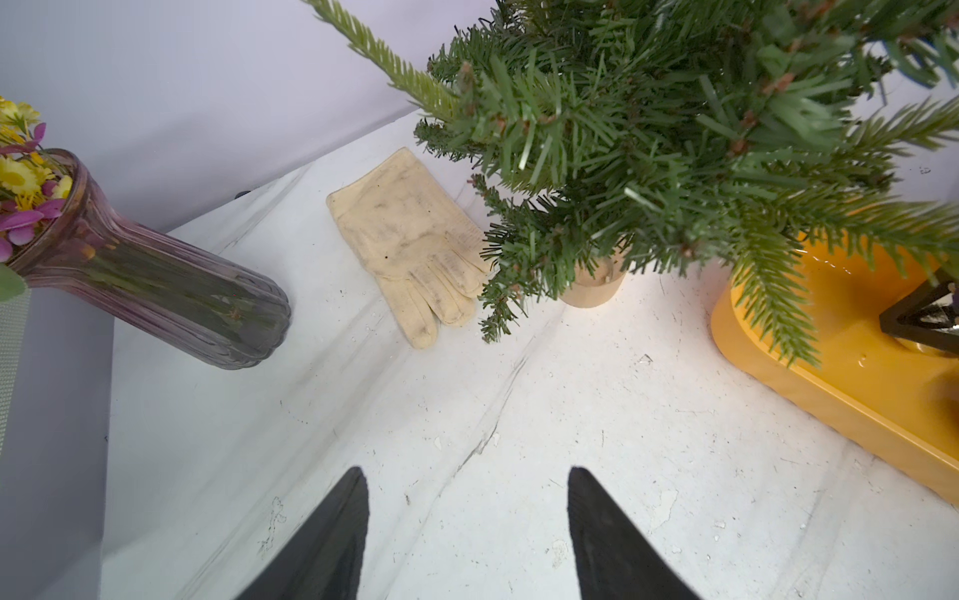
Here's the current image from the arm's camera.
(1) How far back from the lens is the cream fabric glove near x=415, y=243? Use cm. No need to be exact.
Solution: roughly 40 cm
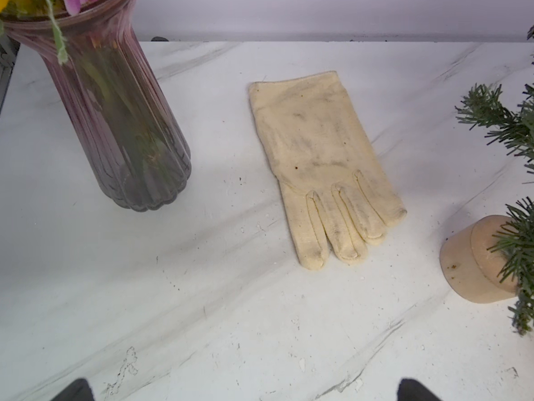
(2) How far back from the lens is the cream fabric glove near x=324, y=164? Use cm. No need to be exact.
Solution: roughly 37 cm
